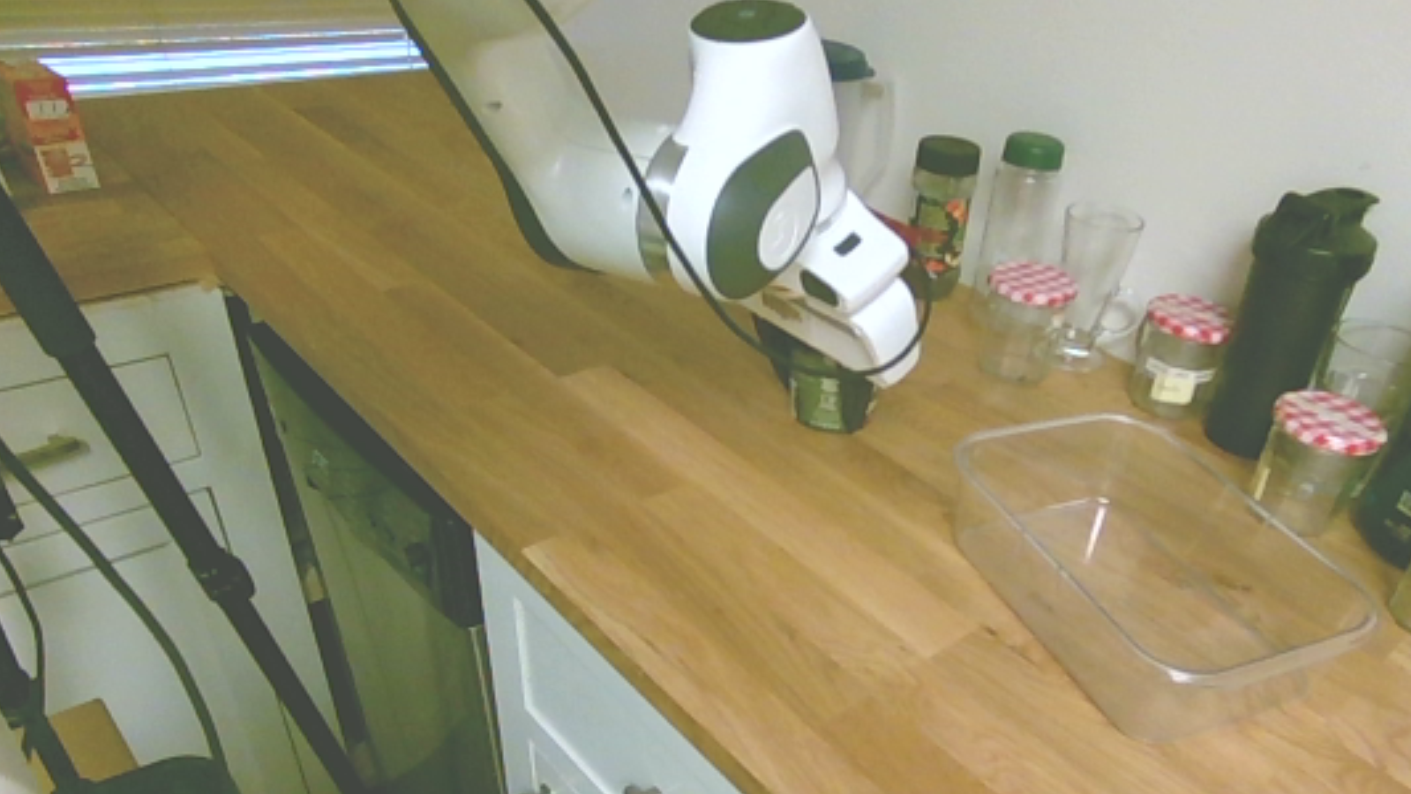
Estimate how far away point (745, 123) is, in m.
0.58
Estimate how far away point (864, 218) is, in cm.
70.8
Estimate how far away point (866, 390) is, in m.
0.83
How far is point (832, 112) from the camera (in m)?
0.64
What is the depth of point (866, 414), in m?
0.86
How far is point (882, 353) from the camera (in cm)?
72.2
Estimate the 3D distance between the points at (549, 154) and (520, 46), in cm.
7.0
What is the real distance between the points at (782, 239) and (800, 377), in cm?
29.4
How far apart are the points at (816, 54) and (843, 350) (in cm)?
21.2
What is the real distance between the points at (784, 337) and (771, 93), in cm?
27.5
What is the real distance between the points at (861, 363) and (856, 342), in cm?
2.0
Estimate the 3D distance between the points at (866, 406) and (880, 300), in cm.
14.8
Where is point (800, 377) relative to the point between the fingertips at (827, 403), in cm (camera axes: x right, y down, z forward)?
-2.3, -2.5, 1.1
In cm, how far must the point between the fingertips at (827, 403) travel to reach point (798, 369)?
3.9
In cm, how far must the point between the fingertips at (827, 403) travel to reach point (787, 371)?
4.3
